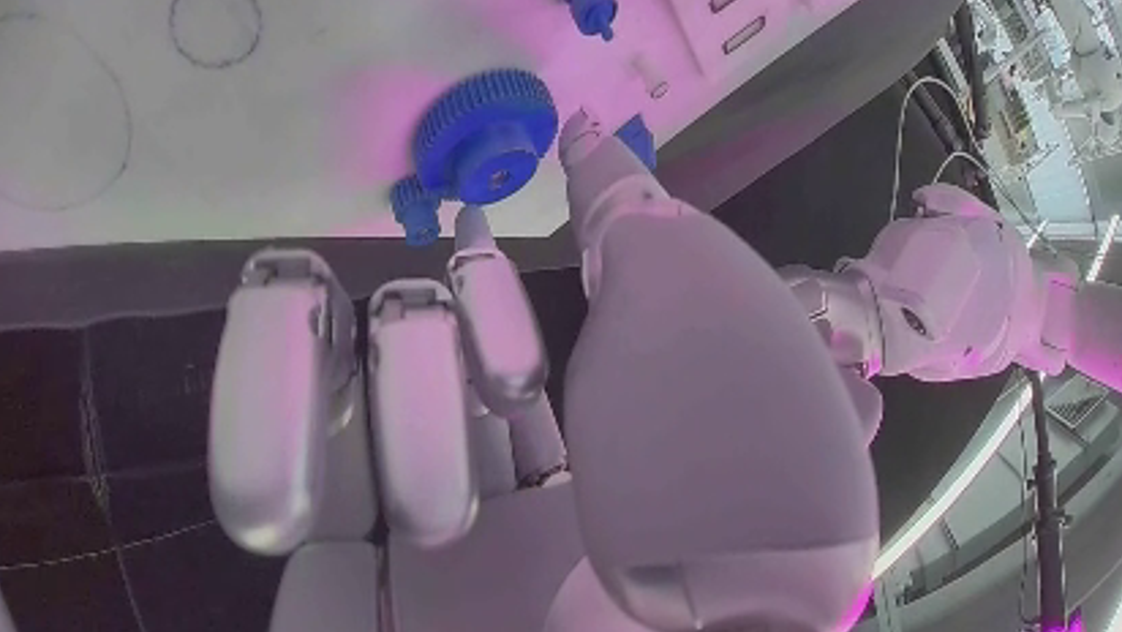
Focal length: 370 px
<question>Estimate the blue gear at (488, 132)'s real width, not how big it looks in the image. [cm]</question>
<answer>Approximately 5.7 cm.</answer>
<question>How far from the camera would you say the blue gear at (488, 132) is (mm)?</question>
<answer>The depth is 130 mm.</answer>
